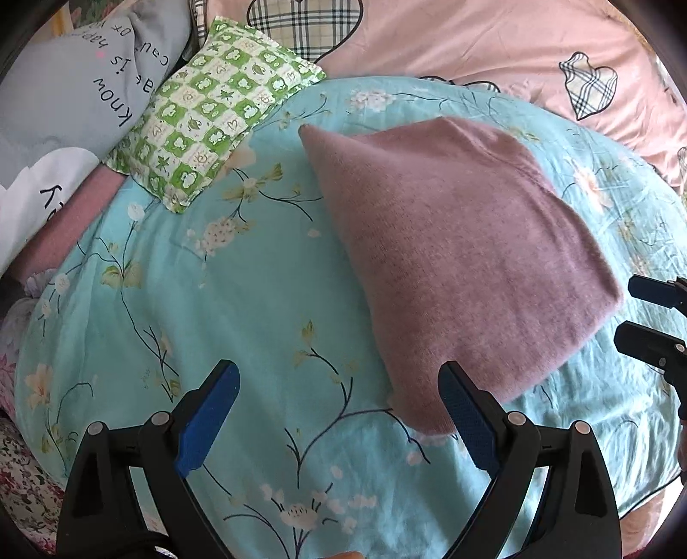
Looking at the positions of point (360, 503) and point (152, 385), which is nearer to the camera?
point (360, 503)

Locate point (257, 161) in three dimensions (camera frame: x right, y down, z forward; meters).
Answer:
(-0.112, -0.176, 0.324)

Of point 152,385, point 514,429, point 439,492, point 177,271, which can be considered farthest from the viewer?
point 177,271

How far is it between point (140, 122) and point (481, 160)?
1.589ft

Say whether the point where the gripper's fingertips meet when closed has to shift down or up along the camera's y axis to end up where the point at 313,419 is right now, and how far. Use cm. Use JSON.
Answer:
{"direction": "down", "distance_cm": 5.7}

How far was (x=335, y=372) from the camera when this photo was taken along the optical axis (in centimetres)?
19.0

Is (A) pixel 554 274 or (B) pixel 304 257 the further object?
(B) pixel 304 257

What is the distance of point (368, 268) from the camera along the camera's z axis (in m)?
0.182

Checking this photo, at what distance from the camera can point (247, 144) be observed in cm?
33.8

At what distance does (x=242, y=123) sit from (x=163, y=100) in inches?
5.97

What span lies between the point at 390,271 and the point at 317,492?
15.8cm

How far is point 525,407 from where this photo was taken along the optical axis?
152 millimetres

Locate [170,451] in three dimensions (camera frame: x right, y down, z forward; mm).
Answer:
(-49, 47, 54)

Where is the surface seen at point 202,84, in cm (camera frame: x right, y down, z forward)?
(-21.9, -32.7, 28.8)

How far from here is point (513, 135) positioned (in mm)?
297

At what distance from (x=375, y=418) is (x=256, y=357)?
10.3 centimetres

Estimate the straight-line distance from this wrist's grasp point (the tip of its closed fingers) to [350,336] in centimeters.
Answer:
7.3

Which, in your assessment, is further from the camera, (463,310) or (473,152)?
(473,152)

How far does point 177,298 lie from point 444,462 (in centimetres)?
27.8

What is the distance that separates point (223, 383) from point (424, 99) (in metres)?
0.471

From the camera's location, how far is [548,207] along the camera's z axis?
17.4 cm

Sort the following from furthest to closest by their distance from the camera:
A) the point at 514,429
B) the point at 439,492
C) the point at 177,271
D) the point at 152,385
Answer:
the point at 177,271 → the point at 152,385 → the point at 439,492 → the point at 514,429

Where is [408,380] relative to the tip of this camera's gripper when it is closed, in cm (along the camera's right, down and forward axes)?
(4.3, 2.2, 2.3)

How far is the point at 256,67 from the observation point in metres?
0.314

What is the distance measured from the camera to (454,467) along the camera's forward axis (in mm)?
141

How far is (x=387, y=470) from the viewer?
14.9cm

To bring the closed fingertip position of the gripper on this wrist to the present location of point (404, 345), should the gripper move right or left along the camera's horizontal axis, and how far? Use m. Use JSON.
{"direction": "right", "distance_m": 0.041}
